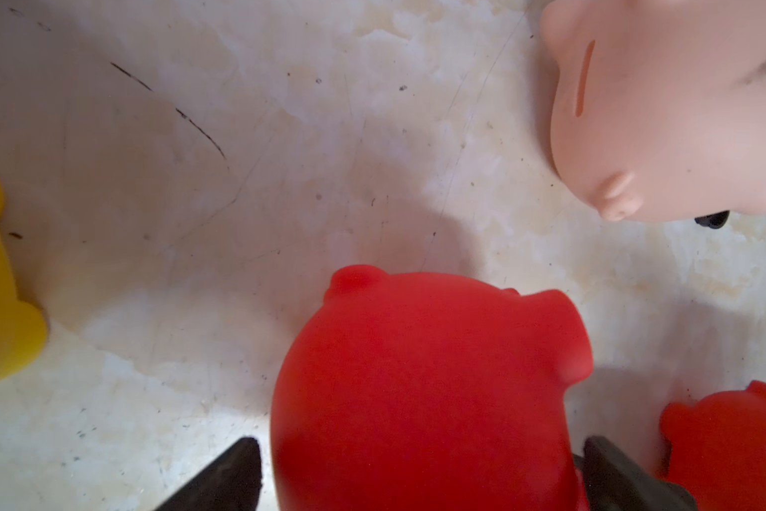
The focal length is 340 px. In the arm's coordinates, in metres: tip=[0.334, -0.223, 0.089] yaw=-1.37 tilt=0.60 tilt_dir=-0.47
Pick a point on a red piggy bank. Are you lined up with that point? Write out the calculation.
Red piggy bank: pixel (425, 473)
Where the gripper would land if it went straight down: (418, 455)
Offset right in the picture ≈ -0.006 m (measured in the arm's xy plane; from this camera angle, the point appears right of the landing spot)
Offset up in the picture ≈ 0.008 m (measured in the arm's xy plane; from this camera angle, the point appears below the landing spot)
Picture right, in the arm's axes = (cos(yaw), sin(yaw)) = (cos(-1.37), sin(-1.37)) = (0.199, -0.980)
Picture up, in the arm's axes = (-sin(yaw), cos(yaw)) = (0.980, 0.199)
Move = offset right × picture right + offset up × picture up = -0.006 × (0.199, -0.980) + 0.008 × (0.980, 0.199) = (0.007, 0.007) m
Target = tip + move = (0.334, -0.223) + (0.007, 0.007) = (0.341, -0.216) m
Length of the move = √(0.007² + 0.007²) = 0.010 m
Lined up (within 0.02 m)? 0.010 < 0.02, so yes
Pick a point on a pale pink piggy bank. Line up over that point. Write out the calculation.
Pale pink piggy bank: pixel (688, 59)
Where the gripper would land if it went straight down: (418, 455)
Offset right in the picture ≈ 0.105 m
Offset up in the picture ≈ 0.121 m
Picture right, in the arm's axes = (cos(yaw), sin(yaw)) = (cos(-1.37), sin(-1.37)) = (0.199, -0.980)
Picture up, in the arm's axes = (-sin(yaw), cos(yaw)) = (0.980, 0.199)
Move = offset right × picture right + offset up × picture up = 0.105 × (0.199, -0.980) + 0.121 × (0.980, 0.199) = (0.139, -0.079) m
Target = tip + move = (0.334, -0.223) + (0.139, -0.079) = (0.473, -0.302) m
Length of the move = √(0.139² + (-0.079)²) = 0.160 m
Lined up before the move (within 0.02 m)? 0.160 ≥ 0.02, so no
